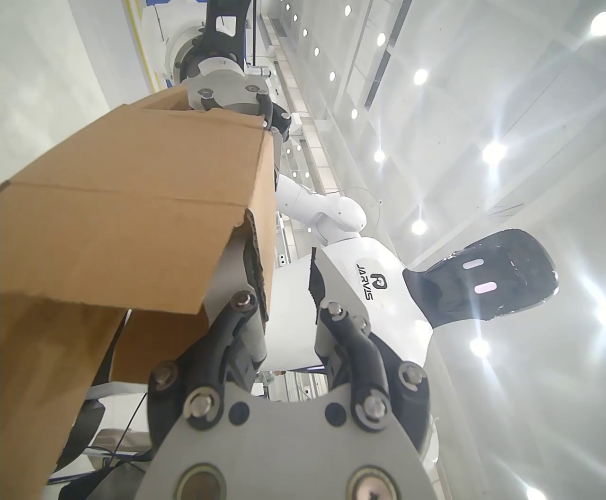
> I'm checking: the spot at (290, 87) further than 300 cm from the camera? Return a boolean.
True
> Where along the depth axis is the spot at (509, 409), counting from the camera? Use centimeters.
Looks like 319.2 cm.
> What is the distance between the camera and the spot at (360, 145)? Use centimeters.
The camera is 536.5 cm from the spot at (360, 145).
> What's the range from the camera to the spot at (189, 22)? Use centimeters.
Somewhere near 19.4 cm.
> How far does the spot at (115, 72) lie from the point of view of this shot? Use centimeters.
About 164.5 cm.
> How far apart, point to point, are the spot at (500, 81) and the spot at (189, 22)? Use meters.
Just about 4.882 m.
